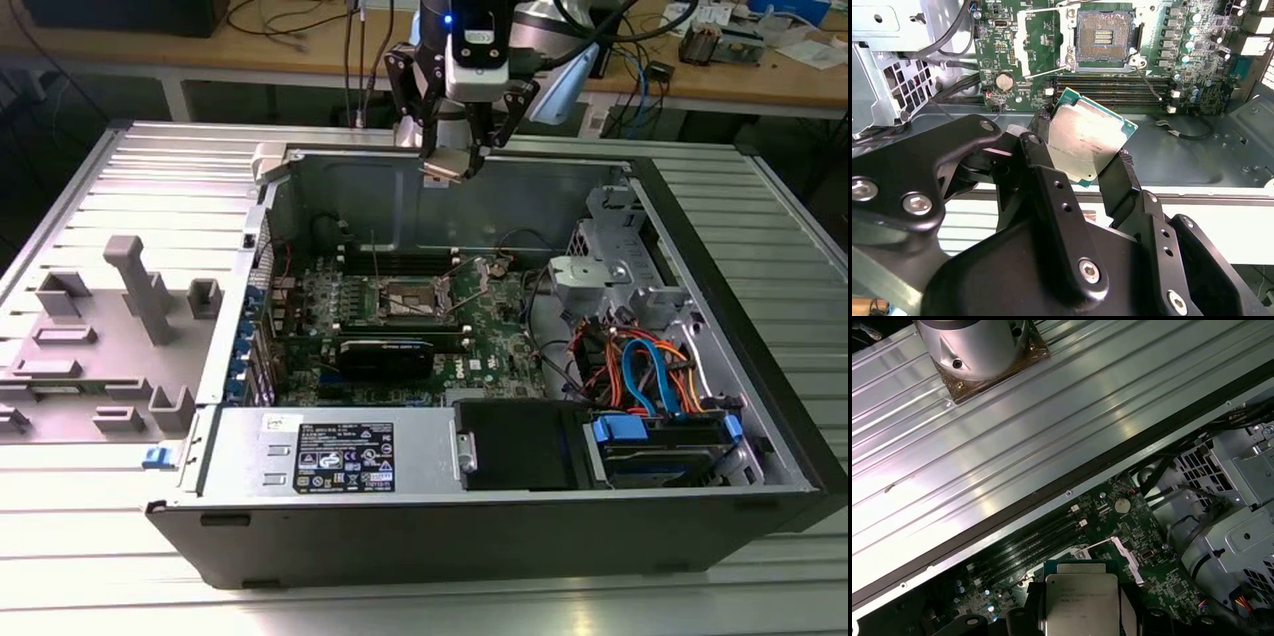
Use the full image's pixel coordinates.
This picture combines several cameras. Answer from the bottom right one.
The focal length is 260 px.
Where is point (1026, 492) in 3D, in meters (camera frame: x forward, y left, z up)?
(0.369, 0.053, -0.015)

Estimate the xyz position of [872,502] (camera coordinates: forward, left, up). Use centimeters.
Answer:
(37.6, 27.9, -3.0)

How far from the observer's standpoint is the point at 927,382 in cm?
39.3

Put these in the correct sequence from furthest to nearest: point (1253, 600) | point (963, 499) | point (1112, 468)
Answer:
1. point (963, 499)
2. point (1253, 600)
3. point (1112, 468)

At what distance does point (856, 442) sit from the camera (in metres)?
0.386

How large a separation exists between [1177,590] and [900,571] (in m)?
0.300

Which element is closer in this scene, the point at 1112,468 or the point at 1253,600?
the point at 1112,468

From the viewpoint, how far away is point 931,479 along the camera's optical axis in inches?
14.81

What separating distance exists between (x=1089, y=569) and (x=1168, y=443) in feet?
0.359

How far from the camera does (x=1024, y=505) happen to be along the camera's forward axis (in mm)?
189

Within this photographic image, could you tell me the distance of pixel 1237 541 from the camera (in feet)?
0.808

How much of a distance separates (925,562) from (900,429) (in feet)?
0.922

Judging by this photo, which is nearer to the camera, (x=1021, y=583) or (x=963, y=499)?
(x=1021, y=583)

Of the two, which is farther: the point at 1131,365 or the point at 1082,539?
the point at 1131,365

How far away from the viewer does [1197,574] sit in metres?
0.334

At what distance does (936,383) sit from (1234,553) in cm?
44.2

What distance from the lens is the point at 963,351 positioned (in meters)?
0.328

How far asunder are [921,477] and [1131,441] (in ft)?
1.038

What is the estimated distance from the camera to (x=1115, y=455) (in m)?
0.193

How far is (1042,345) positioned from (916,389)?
20.2 centimetres

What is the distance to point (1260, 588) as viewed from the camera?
1.012 ft

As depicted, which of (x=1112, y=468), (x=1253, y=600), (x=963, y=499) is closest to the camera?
(x=1112, y=468)

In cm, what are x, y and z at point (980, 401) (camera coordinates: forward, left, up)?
(38.5, 12.3, 11.9)
